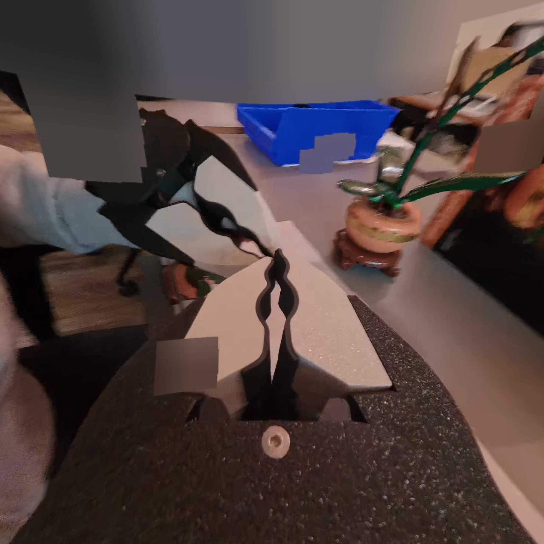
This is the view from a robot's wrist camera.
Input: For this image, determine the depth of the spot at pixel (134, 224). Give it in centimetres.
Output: 16 centimetres
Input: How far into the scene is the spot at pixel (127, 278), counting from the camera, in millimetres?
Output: 1113 millimetres
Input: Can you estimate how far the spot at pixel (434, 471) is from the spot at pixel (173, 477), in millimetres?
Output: 49 millimetres
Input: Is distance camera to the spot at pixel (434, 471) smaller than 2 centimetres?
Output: no
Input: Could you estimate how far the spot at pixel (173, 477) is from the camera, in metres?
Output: 0.04 metres
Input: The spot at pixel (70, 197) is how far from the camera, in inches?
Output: 8 inches
